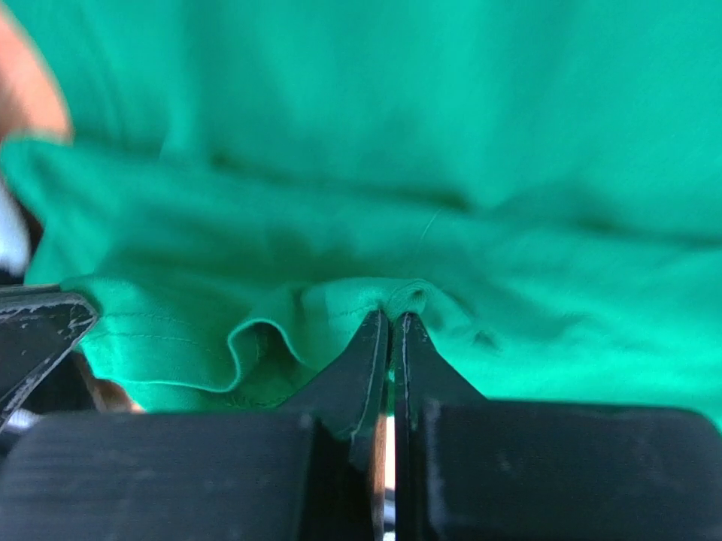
nearer the camera, the surface at (88, 324) or the surface at (136, 30) = surface at (88, 324)
spatial distance the surface at (88, 324) to the surface at (136, 30) (inches) = 4.6
Distance (the surface at (479, 252), the surface at (183, 381)) (inches) = 4.3
sensor-to-surface at (479, 252) distance (inches) = 6.9
depth at the surface at (213, 133) (inches) = 7.8
camera depth of the surface at (680, 430) (inches) = 1.2
relative depth the surface at (183, 381) wrt the surface at (119, 488) (inches) = 5.0
